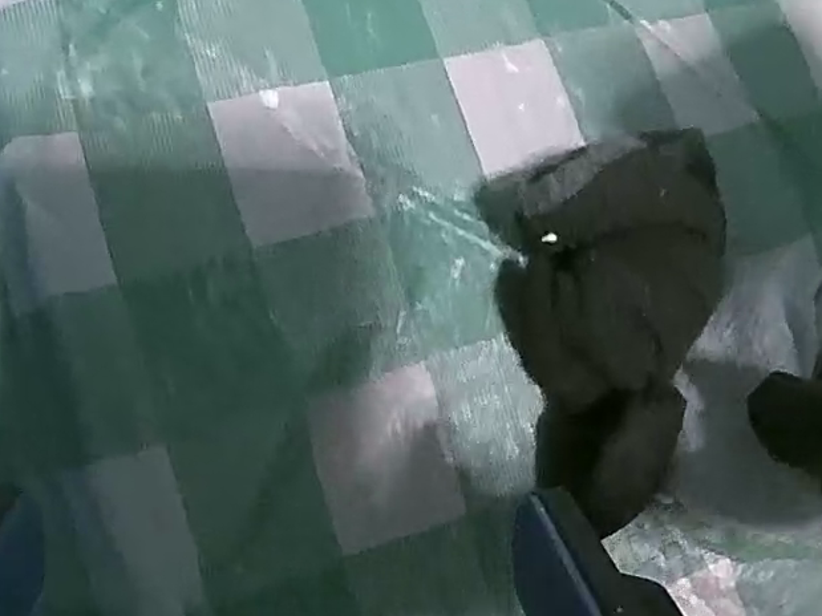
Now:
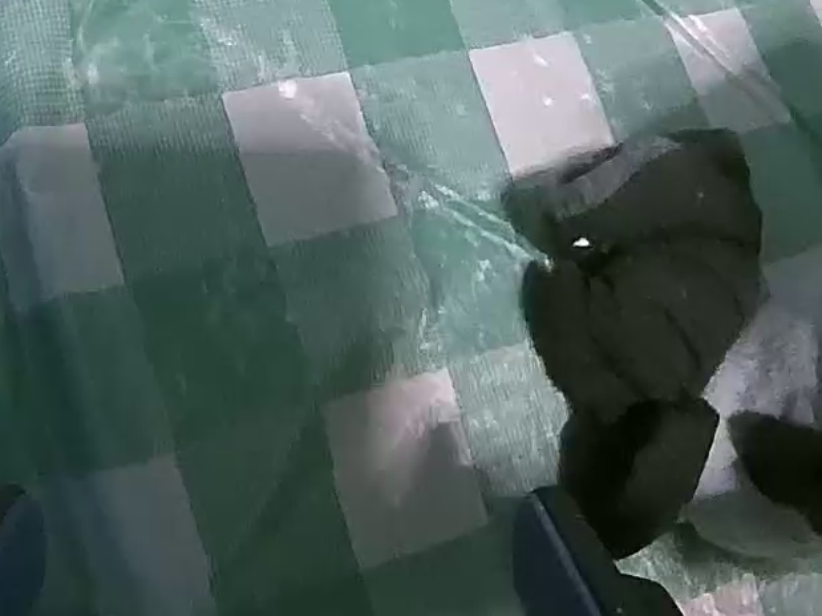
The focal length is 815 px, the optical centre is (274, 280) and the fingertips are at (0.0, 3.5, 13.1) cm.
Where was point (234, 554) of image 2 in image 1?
[223, 549]
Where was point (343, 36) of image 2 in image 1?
[322, 48]
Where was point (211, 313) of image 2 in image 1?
[198, 317]
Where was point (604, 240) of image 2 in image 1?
[570, 236]
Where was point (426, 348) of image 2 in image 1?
[405, 343]
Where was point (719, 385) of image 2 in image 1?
[688, 373]
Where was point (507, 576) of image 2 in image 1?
[499, 571]
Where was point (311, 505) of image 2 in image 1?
[296, 498]
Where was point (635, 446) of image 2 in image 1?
[604, 434]
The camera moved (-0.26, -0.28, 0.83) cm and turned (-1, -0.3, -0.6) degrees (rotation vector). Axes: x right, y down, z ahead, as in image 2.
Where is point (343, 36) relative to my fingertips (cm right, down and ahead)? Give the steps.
Same point in image 1: (322, 48)
Lens distortion: small
Corrected for the turn = (322, 48) rotated by (1, 0.3, 0.6) degrees = (329, 33)
Parallax in x = 329 − 343 = -14 px
Pixels from centre = 329 − 274 = 55 px
Depth = (focal length × move right − pixels from centre × move ahead) ÷ parallax = (815 × (-0.26) − 55 × 0.83) ÷ (-14) = (-211.9 − 45.65) ÷ (-14) = -257.55 ÷ (-14) = 18.4 cm
Right of the camera ≈ 1.6 cm
Down from the camera ≈ -5.7 cm
From the fingertips = (right, down, depth) − fingertips = (1.6, -5.7, 18.4) − (0.0, 3.5, 13.1) = (1.6, -9.2, 5.3) cm
Between the fingers? no
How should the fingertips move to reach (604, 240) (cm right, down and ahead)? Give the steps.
Same point in image 1: (570, 236)
Lens distortion: too large to triangulate
Depth by eye ≈ 14.5 cm
Right of the camera ≈ 6.2 cm
Down from the camera ≈ -0.8 cm
From the fingertips = (right, down, depth) − fingertips = (6.2, -0.8, 14.5) − (0.0, 3.5, 13.1) = (6.2, -4.3, 1.4) cm
Between the fingers? no
